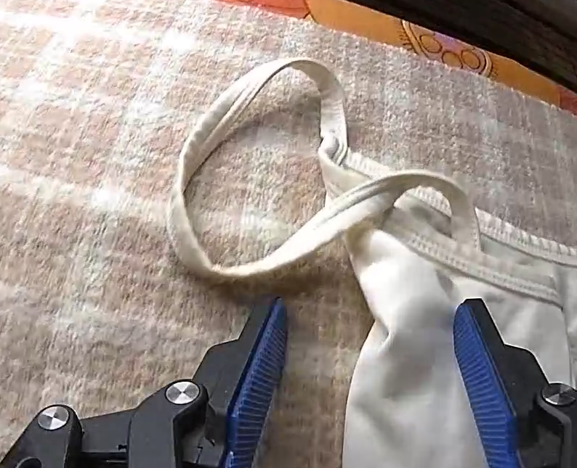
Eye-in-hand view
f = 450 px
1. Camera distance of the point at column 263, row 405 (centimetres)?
approx. 9.9cm
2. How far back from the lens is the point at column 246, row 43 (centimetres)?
approx. 16.9cm
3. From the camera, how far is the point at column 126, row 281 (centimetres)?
approx. 11.8cm
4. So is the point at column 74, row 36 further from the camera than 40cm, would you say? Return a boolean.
false
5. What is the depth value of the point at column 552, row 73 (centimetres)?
approx. 85.5cm
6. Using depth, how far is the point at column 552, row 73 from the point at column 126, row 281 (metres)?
approx. 1.056m
